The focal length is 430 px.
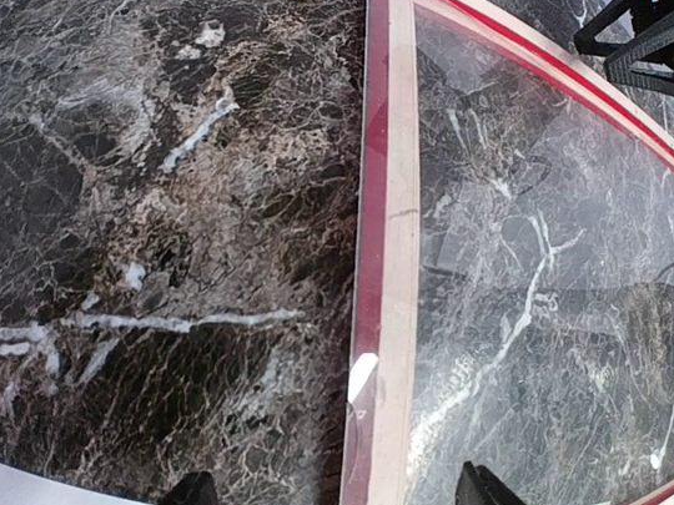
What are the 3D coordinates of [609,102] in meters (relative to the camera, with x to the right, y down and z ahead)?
(0.220, -0.122, 0.283)

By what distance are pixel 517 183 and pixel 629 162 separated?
0.17 metres

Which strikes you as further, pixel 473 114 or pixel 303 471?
pixel 473 114

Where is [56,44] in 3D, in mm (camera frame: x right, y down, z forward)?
(-116, -88, 138)

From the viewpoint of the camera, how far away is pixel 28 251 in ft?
0.40

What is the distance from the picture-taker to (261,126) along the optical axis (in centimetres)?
16.8

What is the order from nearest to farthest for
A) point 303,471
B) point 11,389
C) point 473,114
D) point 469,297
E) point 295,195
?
point 11,389 < point 303,471 < point 295,195 < point 469,297 < point 473,114

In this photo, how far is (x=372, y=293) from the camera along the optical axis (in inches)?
6.22

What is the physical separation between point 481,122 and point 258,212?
13.8 centimetres

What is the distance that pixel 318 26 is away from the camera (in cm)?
19.1

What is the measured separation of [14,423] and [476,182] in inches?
8.92

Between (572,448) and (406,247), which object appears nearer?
(406,247)

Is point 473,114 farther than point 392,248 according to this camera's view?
Yes

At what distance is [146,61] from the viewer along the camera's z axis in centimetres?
15.3

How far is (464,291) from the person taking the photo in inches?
7.55

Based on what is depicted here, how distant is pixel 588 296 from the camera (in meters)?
0.23

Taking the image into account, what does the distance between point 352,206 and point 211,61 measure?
8.7cm

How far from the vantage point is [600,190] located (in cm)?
26.5

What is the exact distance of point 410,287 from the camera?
0.513ft

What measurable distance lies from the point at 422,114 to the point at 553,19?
0.718ft

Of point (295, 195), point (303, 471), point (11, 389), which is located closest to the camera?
point (11, 389)

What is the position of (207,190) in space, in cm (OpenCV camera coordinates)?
(-4.8, -2.3, 15.3)

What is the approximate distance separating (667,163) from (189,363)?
450mm
